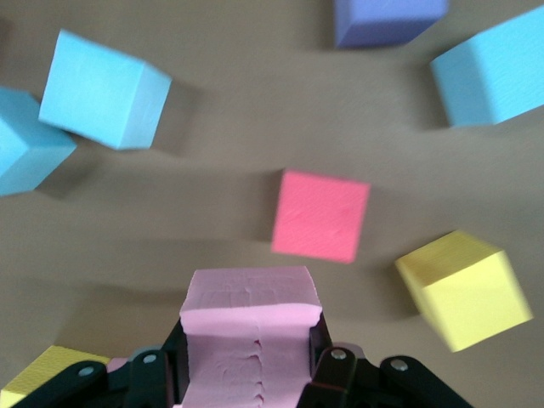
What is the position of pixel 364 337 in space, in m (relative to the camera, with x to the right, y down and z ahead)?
(0.087, 0.128, 0.317)

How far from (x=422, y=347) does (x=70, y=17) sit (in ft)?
1.422

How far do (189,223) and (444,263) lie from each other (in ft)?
0.713

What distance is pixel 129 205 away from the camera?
0.296 meters

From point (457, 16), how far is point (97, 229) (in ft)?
1.185

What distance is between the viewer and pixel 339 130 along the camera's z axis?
0.282m

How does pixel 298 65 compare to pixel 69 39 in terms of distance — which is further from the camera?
pixel 298 65

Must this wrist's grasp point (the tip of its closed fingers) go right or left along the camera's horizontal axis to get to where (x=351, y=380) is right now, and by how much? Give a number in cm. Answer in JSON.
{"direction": "right", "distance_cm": 3.5}

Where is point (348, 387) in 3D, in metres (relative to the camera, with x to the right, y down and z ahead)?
(0.022, 0.053, 0.095)

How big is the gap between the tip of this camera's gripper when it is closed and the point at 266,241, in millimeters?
139

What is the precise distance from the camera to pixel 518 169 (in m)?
0.287

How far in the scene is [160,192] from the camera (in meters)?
0.293

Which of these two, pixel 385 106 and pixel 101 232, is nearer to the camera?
pixel 385 106

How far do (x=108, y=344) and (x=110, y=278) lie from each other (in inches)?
2.79

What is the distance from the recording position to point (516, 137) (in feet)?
0.925

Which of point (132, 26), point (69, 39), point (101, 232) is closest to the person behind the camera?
point (69, 39)

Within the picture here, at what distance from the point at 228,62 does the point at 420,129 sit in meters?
0.173

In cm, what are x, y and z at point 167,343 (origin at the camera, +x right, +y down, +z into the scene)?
(-4.1, 5.3, 12.6)

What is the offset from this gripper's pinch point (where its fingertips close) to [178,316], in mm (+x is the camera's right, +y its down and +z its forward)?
(-81, 47, 151)

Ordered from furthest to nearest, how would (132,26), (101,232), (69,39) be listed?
(101,232) > (132,26) > (69,39)

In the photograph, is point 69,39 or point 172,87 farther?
point 172,87

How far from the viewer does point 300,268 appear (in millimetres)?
182

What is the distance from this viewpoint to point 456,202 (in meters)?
0.293

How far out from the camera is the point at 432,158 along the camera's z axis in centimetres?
28.6

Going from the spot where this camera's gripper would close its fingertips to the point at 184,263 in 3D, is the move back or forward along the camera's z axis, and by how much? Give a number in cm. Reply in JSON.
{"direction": "forward", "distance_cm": 14.1}

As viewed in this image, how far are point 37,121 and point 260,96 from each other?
0.180 metres

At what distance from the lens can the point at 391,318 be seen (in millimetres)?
313
